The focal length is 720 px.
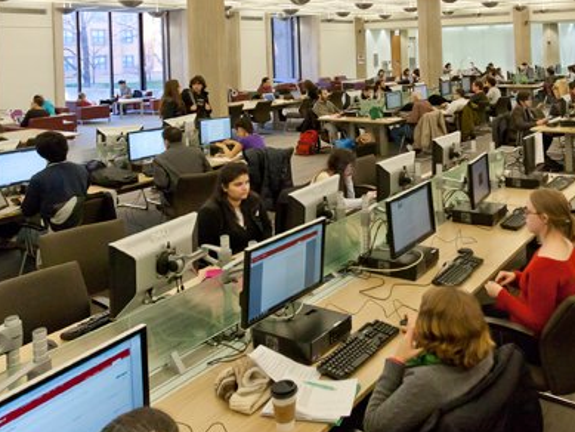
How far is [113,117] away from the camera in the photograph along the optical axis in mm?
21921

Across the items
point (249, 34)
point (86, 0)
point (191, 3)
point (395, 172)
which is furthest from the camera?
point (249, 34)

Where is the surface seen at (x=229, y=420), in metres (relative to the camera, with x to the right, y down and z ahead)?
(-0.19, 0.68, 2.40)

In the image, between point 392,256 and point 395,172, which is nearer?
point 392,256

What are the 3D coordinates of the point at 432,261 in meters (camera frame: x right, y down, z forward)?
(0.81, 0.25, 4.08)

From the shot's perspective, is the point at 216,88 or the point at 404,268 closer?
the point at 404,268

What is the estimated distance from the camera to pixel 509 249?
14.4 feet

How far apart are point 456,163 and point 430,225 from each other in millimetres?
1972

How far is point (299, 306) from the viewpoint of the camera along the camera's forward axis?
127 inches

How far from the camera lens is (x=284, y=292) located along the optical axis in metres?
3.00

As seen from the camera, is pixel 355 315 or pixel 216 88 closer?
pixel 355 315

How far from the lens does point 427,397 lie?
2.26 m

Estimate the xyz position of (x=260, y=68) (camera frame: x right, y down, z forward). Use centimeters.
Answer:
(-92, -510, 2472)

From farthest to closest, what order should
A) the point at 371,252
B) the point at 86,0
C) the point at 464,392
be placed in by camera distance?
the point at 86,0 > the point at 371,252 > the point at 464,392

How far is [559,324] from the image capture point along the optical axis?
2.98 meters

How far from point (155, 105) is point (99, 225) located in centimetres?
1822

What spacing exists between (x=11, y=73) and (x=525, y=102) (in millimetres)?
12910

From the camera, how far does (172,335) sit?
2.82 meters

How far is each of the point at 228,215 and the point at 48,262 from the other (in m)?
1.08

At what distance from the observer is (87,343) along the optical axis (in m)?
2.36

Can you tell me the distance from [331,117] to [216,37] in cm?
279

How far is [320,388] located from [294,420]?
24cm

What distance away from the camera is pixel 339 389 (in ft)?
8.46
